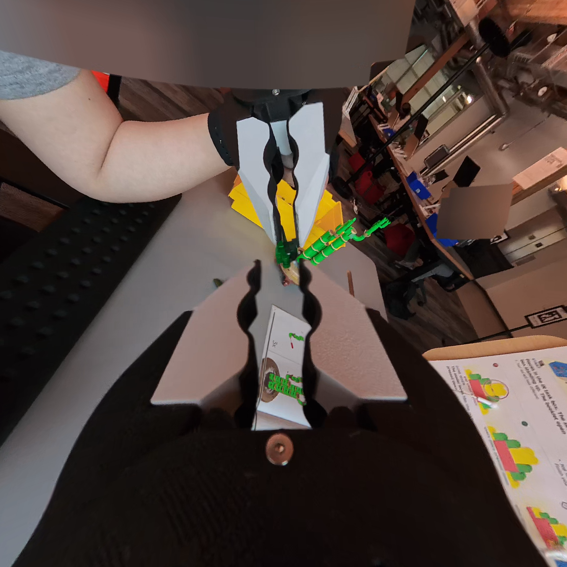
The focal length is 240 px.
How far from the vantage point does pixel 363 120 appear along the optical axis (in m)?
4.736

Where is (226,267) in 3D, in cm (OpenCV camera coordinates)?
(-10.9, -3.0, 45.8)

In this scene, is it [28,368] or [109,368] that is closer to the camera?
[28,368]

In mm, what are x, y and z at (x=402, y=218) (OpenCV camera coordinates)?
(1863, -1018, 3720)

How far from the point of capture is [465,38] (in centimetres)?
482.3

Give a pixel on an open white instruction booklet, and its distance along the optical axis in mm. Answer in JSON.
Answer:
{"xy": [285, 368], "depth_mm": 423}

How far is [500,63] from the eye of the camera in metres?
4.706

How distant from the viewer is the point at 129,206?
36.8cm

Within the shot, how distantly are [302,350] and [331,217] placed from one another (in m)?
0.423

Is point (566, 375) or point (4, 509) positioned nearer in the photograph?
point (4, 509)

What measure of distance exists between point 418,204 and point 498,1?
16.107ft

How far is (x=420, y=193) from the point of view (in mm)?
2708

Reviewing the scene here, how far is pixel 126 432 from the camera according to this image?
5.7 cm

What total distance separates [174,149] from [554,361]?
620 mm

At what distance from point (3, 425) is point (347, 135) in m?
1.818

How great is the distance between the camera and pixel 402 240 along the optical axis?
3310 millimetres

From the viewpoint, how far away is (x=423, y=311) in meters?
3.057

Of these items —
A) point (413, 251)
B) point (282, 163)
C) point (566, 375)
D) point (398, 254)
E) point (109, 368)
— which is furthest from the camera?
point (398, 254)
